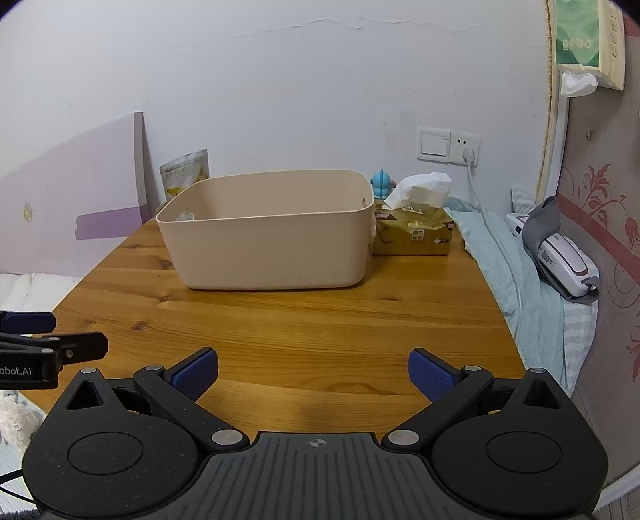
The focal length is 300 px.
Tell me the distance from the viewpoint to the spot at 82,294. [millimetres] Reply in plain English.
Its depth is about 420mm.
Report the point-to-point distance between the spot at 290,309 and the spot at 531,122. [millimetres] Reply in plain English.
roughly 795mm
How far away from the viewer does the spot at 537,353 sit (millimetres)? Reply in plain English.
It's about 429mm away.
Which of these two is further from the camera: the spot at 290,309, the spot at 115,267? Reply in plain English.
The spot at 115,267 is the more distant one.
How far does the camera sit from the spot at 459,505 (millimetres)? Reply in plain English.
Looks like 36mm.
